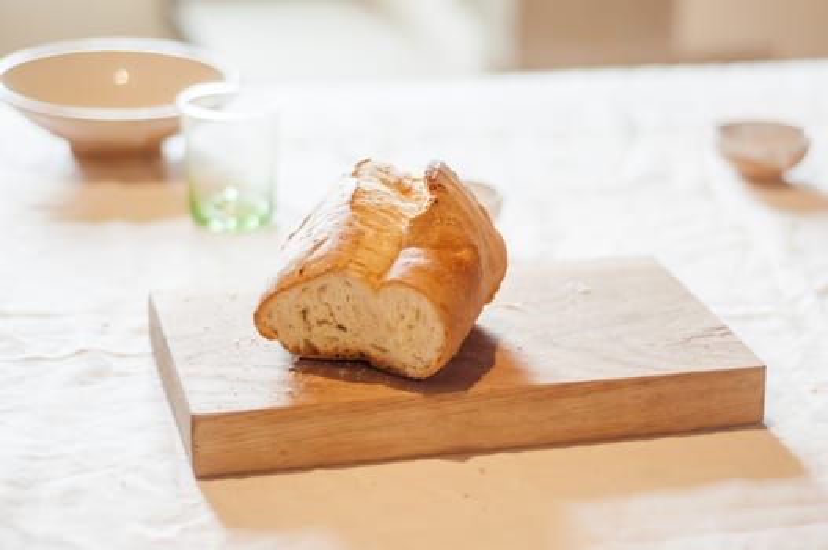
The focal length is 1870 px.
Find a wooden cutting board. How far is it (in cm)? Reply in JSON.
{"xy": [479, 396], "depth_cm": 103.6}
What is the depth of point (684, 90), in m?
1.714
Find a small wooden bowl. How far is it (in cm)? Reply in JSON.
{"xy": [762, 148], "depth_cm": 147.6}
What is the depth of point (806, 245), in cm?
136.4
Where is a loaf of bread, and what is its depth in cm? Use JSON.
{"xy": [387, 271], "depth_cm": 104.2}
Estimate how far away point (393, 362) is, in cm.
104.1
